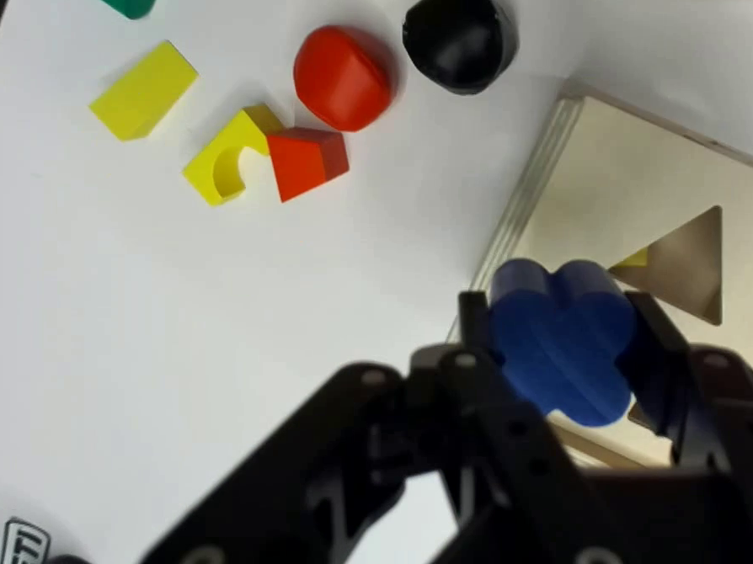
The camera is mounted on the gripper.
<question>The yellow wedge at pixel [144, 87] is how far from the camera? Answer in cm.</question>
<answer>around 39.0 cm</answer>
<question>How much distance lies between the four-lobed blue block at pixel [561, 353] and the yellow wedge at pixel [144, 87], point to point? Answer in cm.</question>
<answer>around 34.6 cm</answer>
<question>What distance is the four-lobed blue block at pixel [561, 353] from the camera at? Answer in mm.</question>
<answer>around 155 mm</answer>
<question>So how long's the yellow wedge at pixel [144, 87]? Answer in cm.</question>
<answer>around 6.6 cm</answer>
